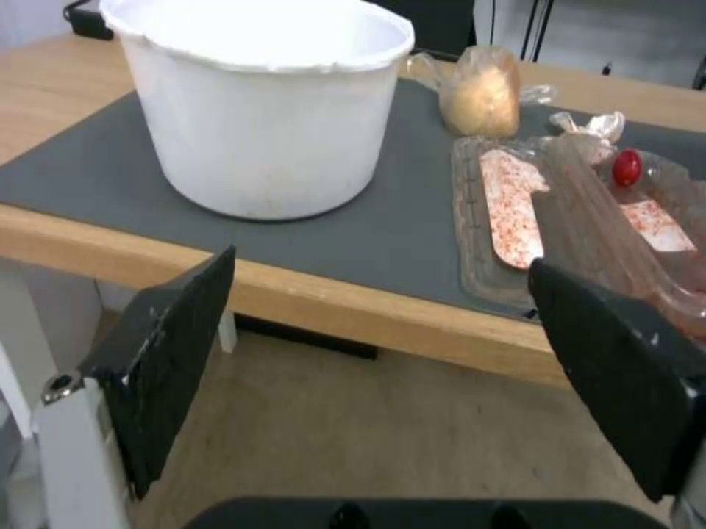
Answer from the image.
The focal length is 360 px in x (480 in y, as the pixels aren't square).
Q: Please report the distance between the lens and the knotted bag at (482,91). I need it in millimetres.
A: I'd say 401 mm.
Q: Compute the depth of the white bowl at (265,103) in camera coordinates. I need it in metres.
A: Its depth is about 0.216 m.
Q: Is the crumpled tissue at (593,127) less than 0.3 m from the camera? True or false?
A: False
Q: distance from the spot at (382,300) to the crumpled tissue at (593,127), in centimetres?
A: Just about 33.7 cm.
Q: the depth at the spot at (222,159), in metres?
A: 0.230 m.
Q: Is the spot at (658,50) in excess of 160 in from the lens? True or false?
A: False
